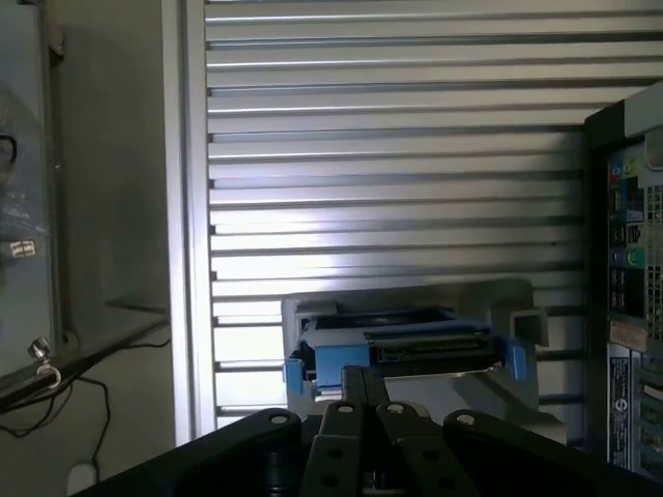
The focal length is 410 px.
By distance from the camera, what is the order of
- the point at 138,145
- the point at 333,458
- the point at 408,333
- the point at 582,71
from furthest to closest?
the point at 138,145 > the point at 582,71 > the point at 408,333 > the point at 333,458

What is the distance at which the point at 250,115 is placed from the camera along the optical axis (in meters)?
0.355

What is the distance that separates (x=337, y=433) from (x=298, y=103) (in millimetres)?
313

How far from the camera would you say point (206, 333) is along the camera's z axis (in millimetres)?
356

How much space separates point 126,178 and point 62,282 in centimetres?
36.4

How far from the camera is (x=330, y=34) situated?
35.3 centimetres

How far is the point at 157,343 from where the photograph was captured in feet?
3.930

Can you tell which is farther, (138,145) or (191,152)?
(138,145)

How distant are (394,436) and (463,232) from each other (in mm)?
285

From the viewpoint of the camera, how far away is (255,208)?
35.5 cm

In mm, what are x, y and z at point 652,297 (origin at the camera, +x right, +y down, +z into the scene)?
(232, 32, 291)

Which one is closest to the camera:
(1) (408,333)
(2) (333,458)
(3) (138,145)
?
(2) (333,458)

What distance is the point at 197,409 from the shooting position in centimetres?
36.2

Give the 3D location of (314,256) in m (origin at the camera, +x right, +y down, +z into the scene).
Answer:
(-0.014, 0.003, 0.355)

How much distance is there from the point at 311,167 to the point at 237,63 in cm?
11.2

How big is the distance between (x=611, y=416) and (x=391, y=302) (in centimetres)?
20.7

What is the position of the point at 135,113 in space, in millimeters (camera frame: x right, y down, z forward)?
(-577, -413, 1193)

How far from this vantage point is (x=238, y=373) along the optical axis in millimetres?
357

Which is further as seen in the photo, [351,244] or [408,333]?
[351,244]

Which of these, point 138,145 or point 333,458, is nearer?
point 333,458

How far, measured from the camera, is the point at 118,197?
3.924 feet

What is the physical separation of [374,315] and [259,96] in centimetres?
21.2

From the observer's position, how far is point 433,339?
209 mm
